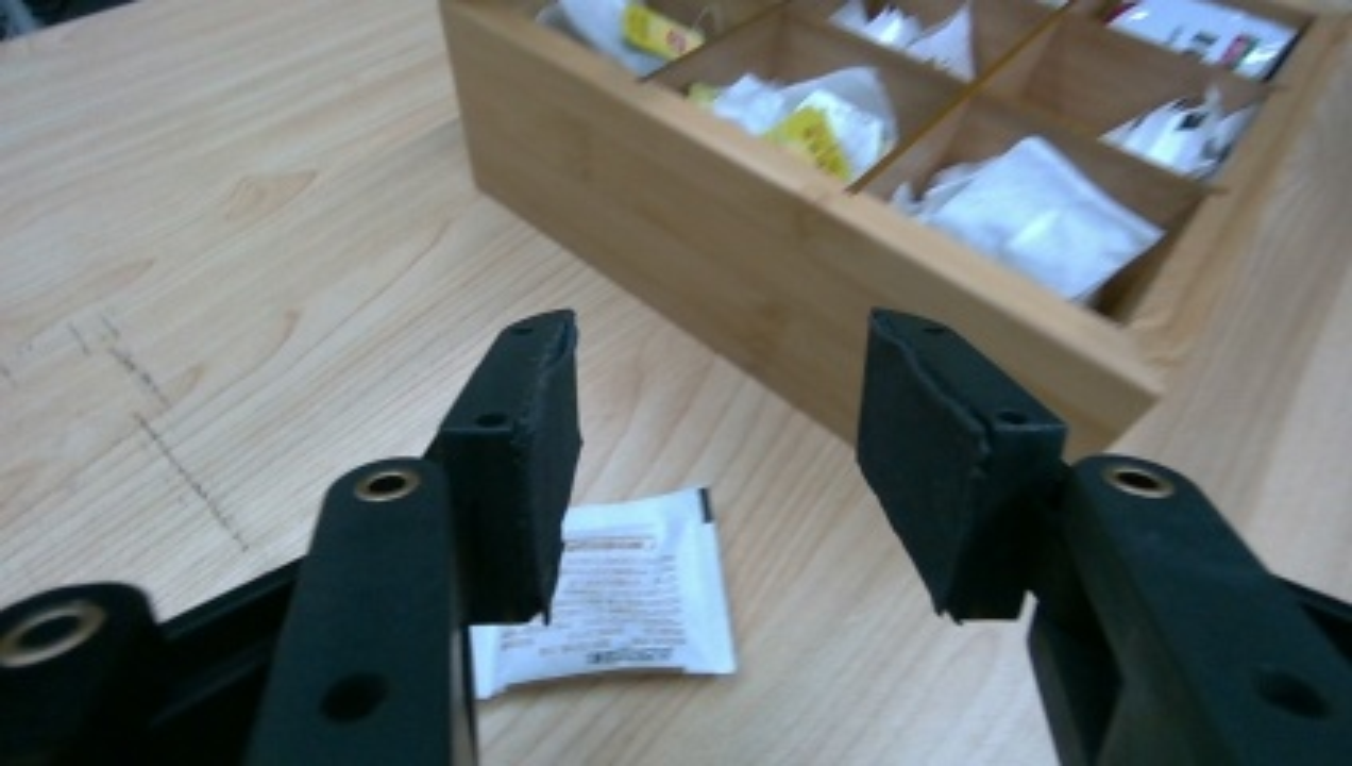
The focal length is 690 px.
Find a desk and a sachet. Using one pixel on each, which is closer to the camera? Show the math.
Desk: pixel (240, 240), depth ≈ 25.2 cm
Sachet: pixel (617, 595), depth ≈ 17.5 cm
Depths: 17.5 < 25.2
Answer: sachet
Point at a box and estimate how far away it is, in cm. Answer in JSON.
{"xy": [750, 240], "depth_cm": 18.9}
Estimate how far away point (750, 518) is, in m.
0.20
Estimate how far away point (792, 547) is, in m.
0.19
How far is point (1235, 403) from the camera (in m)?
0.23
